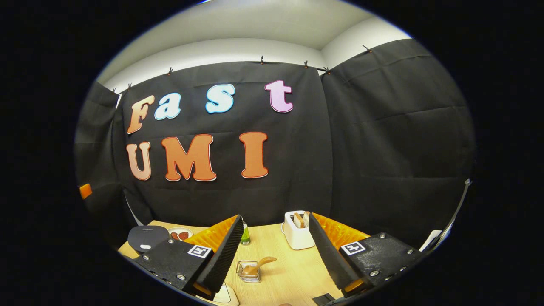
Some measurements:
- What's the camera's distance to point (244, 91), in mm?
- 798mm
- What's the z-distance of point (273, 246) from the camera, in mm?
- 542mm
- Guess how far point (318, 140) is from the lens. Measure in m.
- 0.899m
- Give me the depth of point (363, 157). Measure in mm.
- 678mm
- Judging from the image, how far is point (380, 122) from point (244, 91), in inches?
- 34.2in
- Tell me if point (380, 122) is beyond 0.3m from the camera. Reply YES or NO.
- YES
